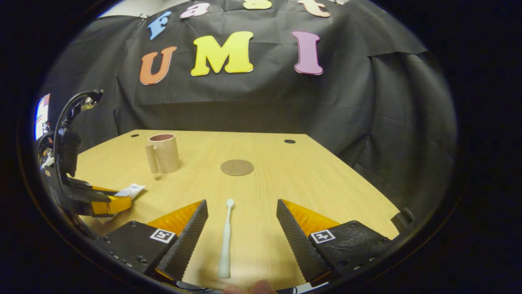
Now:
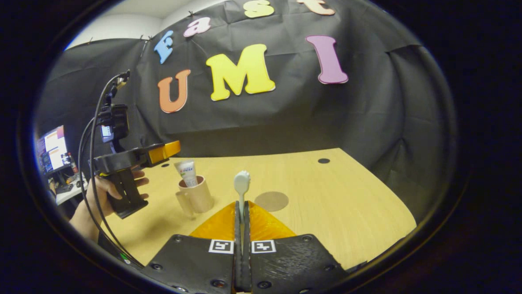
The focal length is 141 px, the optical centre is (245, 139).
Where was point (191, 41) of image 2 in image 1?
[185, 22]
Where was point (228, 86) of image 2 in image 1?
[209, 64]
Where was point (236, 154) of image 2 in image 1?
[205, 129]
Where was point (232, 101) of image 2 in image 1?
[210, 78]
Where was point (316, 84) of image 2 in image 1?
[291, 72]
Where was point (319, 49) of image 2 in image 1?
[301, 43]
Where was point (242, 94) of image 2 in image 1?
[221, 73]
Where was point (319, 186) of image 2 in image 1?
[283, 158]
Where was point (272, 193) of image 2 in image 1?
[238, 161]
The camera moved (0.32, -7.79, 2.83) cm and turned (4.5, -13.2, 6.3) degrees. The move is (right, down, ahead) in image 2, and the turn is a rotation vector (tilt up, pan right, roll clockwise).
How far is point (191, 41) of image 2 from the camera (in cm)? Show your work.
In image 1: (185, 22)
Lens distortion: too large to triangulate
Depth ≈ 72.4 cm
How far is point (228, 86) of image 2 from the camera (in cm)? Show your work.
In image 1: (209, 64)
Lens distortion: too large to triangulate
Depth ≈ 69.1 cm
